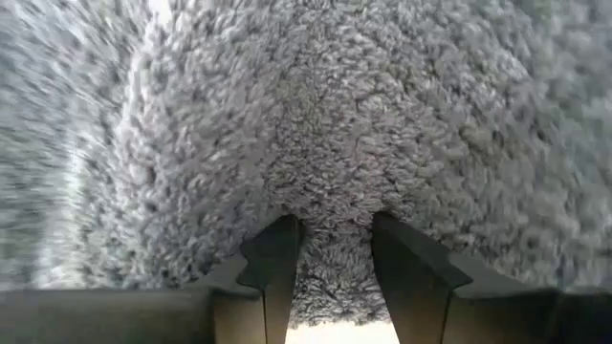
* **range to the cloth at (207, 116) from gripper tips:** 5.8 centimetres
